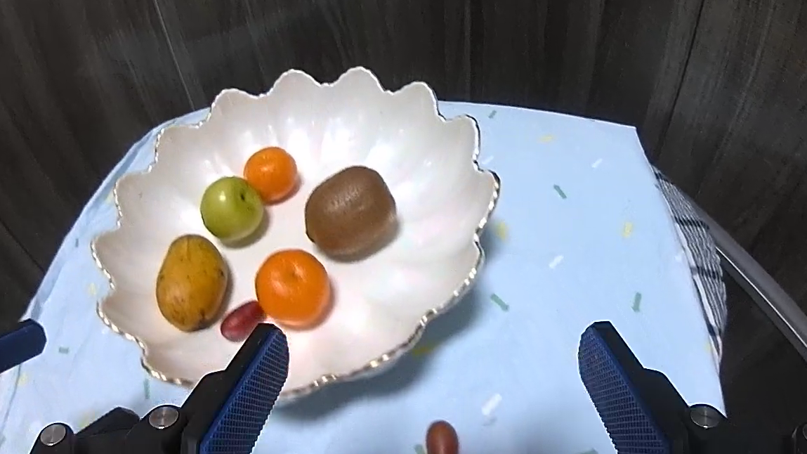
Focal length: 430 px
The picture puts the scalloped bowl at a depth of 36.0cm.
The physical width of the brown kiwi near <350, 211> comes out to 6.2cm.
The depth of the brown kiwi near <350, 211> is 27.2cm.
